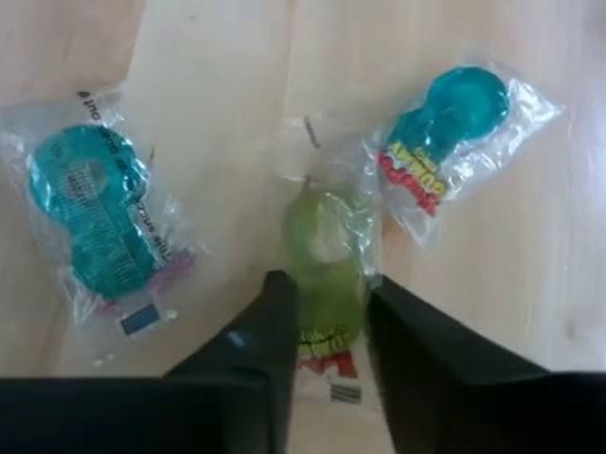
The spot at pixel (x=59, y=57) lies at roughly 11.6 cm from the camera.
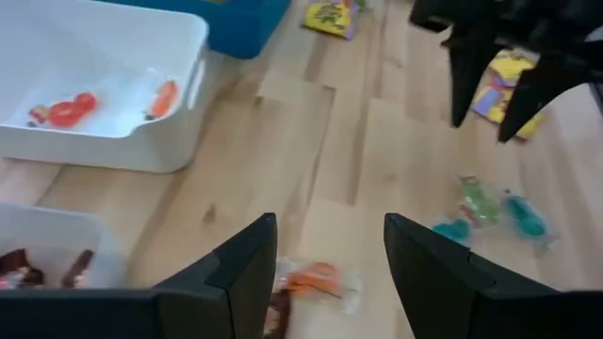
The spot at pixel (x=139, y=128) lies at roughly 22.3 cm from the camera.
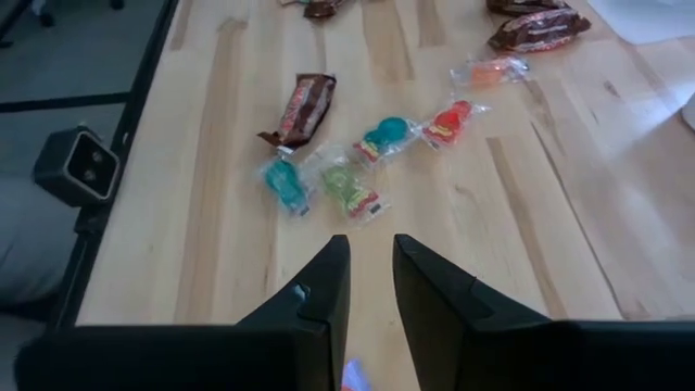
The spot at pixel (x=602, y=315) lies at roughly 22.3 cm from the camera.
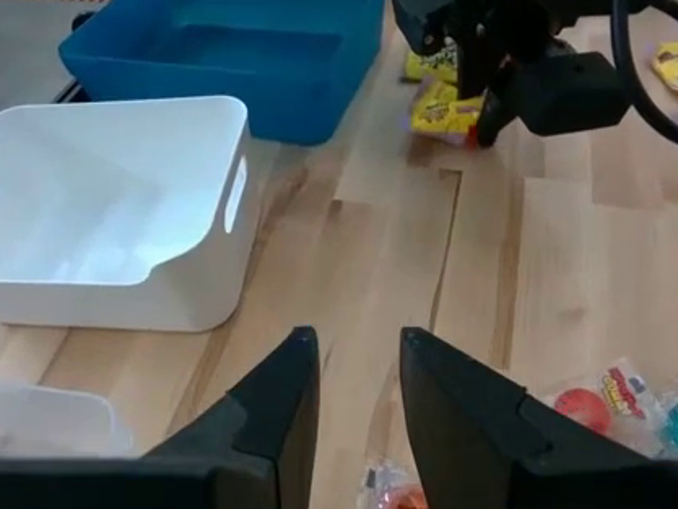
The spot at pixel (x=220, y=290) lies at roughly 30.7 cm from the camera.
